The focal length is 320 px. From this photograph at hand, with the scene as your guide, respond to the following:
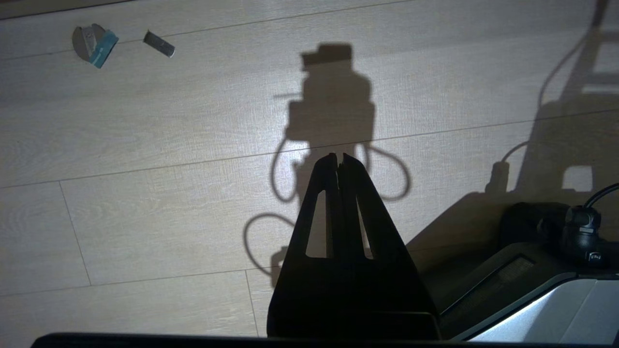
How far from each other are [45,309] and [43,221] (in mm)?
180

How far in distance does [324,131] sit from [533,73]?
33.6 cm

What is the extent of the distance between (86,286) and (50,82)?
36.6cm

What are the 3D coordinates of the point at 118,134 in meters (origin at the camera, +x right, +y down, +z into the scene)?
(-0.318, -0.075, 0.518)

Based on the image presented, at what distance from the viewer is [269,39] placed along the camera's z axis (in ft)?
1.58

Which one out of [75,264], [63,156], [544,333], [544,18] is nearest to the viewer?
[544,333]

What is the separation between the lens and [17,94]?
508 millimetres

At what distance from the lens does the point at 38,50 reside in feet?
1.61

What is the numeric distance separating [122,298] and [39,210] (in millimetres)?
214

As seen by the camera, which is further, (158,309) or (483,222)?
(158,309)

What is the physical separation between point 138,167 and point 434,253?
20.87 inches

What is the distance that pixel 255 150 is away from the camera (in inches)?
20.44

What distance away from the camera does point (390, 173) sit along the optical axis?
52.3cm

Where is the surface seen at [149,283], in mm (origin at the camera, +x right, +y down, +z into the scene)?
(-297, 191, 577)

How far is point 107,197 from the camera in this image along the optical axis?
1.779 feet

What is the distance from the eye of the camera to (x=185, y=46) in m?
0.48

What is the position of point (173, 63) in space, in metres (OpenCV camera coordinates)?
(-0.214, -0.183, 0.491)

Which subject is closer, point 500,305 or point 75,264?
point 500,305

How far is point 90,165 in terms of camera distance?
53.1 cm

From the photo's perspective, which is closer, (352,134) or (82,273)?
(352,134)

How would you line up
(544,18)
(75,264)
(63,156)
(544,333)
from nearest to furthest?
1. (544,333)
2. (544,18)
3. (63,156)
4. (75,264)

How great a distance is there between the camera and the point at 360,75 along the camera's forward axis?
19.31 inches

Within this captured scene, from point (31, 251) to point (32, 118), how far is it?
0.24 metres
